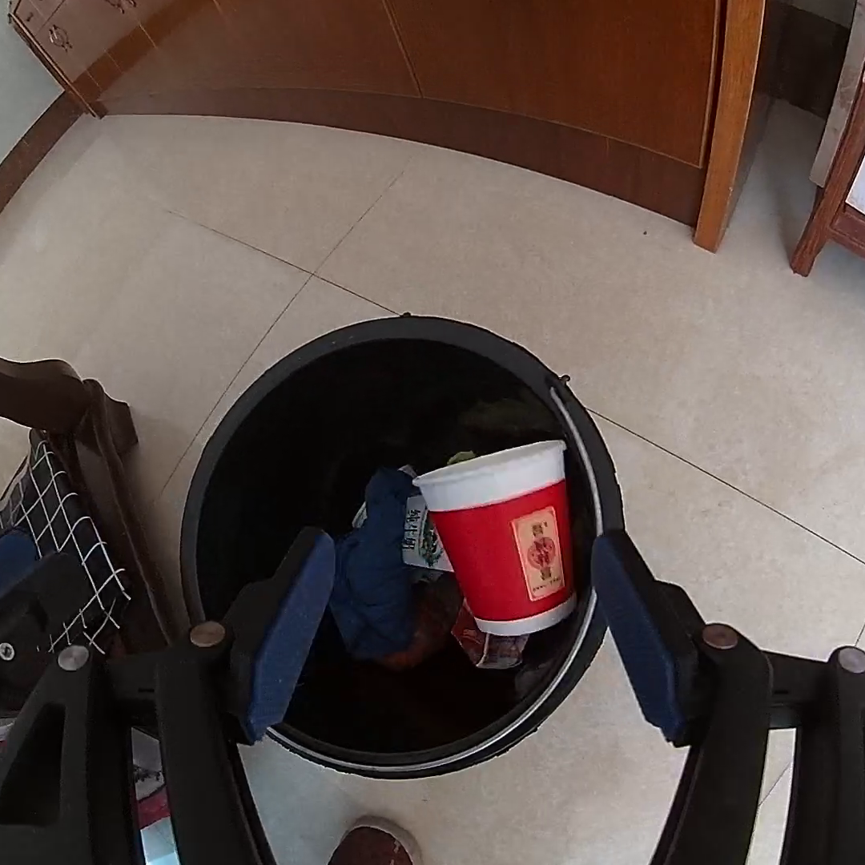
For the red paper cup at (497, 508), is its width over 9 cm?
No
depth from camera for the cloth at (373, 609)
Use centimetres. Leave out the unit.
33.0
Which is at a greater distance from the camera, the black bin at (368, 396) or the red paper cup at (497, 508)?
black bin
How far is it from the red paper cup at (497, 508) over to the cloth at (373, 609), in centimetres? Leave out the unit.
17.5
